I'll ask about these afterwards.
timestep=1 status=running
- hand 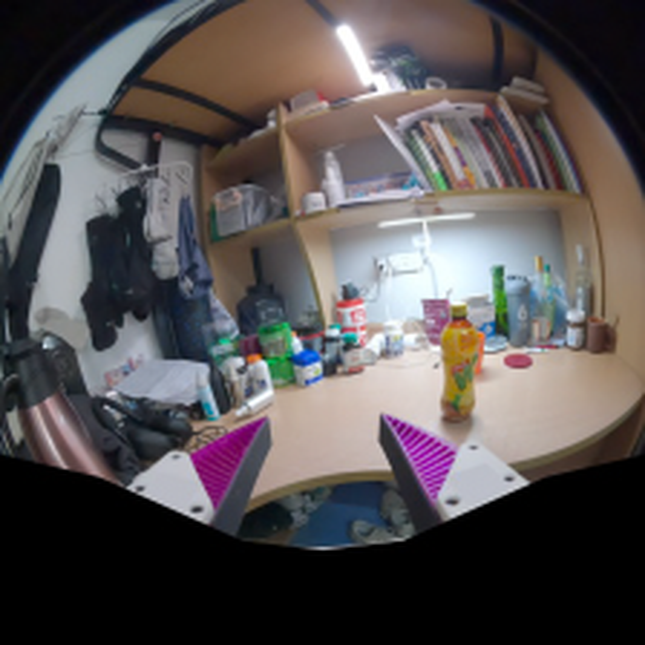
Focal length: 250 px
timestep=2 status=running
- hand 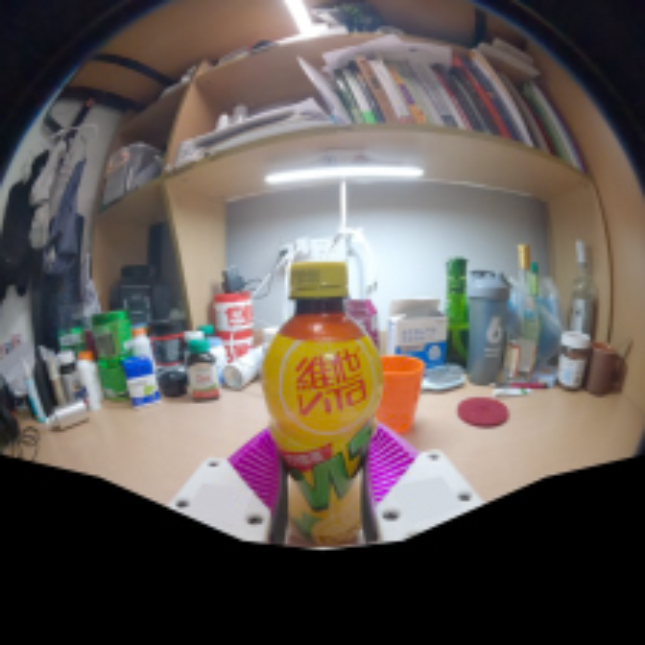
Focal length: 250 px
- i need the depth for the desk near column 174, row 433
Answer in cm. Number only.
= 29.3
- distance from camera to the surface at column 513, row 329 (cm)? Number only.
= 38.4
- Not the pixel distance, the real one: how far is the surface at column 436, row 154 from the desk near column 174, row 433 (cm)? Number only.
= 66.0
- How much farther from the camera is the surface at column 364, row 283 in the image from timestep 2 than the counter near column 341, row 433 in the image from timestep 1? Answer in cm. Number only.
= 28.6
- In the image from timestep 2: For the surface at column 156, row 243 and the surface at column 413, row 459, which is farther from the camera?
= surface at column 156, row 243
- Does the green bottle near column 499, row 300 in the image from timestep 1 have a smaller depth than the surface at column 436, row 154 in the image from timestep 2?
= Nope.
